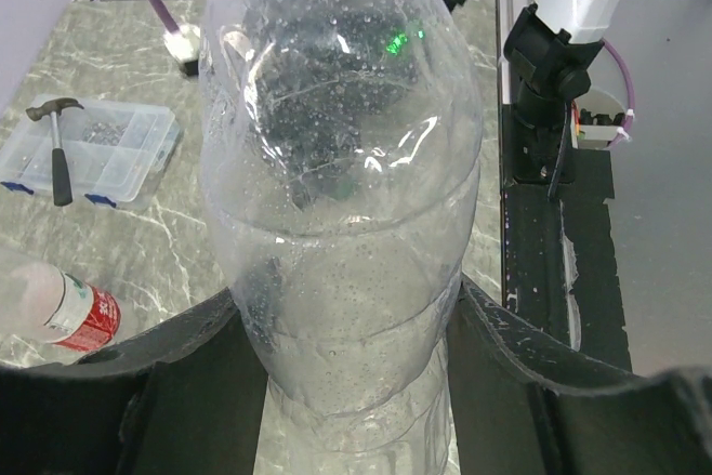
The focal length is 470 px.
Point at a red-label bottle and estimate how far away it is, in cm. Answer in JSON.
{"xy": [28, 298], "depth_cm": 36.4}
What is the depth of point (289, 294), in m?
0.10
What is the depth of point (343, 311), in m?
0.10
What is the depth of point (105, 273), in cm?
54.0
